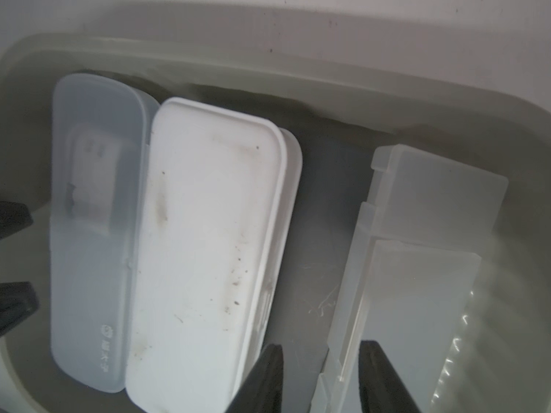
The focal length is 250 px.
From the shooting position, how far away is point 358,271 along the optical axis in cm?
13.6

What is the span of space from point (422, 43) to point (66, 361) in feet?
1.109

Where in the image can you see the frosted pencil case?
(423,248)

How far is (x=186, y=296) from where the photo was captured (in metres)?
0.156

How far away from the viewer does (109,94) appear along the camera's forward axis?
0.170 metres

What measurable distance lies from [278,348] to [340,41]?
0.566 feet

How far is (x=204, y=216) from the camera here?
14.5 cm

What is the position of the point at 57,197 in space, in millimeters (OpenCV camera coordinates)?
(-156, -6, 194)

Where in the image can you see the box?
(316,78)

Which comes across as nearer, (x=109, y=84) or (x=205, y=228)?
(x=205, y=228)

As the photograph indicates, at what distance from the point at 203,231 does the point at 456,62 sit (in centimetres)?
18.0

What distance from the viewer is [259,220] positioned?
5.17 inches

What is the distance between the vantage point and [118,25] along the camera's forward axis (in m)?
0.215

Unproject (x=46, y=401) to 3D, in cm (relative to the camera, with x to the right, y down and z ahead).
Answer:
(-16.9, 13.5, 19.9)

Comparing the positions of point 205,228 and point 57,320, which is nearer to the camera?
point 205,228

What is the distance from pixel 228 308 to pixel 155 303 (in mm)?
55

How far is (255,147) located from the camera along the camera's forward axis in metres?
0.129

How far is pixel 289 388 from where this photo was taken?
0.584 ft
